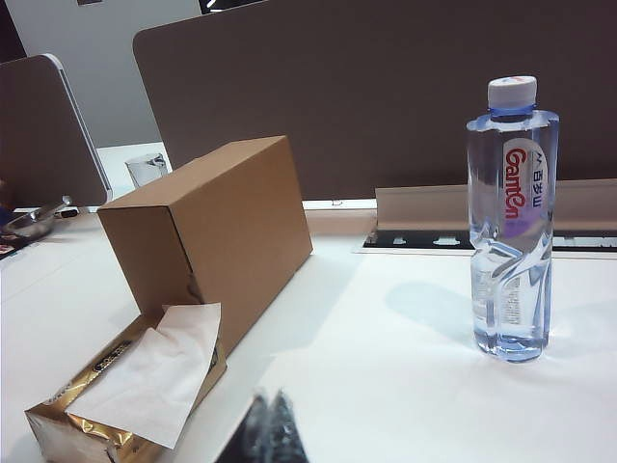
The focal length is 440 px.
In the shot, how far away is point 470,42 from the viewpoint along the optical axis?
57.3 cm

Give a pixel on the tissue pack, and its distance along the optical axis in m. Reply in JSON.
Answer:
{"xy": [136, 386], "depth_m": 0.354}

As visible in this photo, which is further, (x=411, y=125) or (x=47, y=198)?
(x=47, y=198)

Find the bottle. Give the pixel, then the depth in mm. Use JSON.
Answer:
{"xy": [511, 222], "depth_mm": 328}

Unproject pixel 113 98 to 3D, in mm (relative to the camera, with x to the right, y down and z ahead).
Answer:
(-1065, -696, 2339)

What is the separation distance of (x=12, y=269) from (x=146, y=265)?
567mm

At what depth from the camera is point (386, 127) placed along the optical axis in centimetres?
66.1

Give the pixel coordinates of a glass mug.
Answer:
[147, 170]

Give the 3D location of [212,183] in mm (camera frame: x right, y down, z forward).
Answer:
(-99, -45, 429)

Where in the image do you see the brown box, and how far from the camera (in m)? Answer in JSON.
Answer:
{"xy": [213, 222], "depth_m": 0.429}

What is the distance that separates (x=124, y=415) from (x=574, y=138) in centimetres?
60.6

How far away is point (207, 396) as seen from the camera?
0.413 metres

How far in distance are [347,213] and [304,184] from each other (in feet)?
0.297

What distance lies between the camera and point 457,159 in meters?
0.646

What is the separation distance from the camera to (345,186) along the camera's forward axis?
2.398 ft

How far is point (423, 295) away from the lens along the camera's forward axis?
49.6 centimetres

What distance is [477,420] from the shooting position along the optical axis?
335 mm

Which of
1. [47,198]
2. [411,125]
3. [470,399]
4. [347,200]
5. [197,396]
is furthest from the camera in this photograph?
[47,198]

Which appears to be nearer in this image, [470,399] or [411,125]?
[470,399]

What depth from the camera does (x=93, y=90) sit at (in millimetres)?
2338

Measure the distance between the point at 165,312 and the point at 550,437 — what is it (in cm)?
34.8
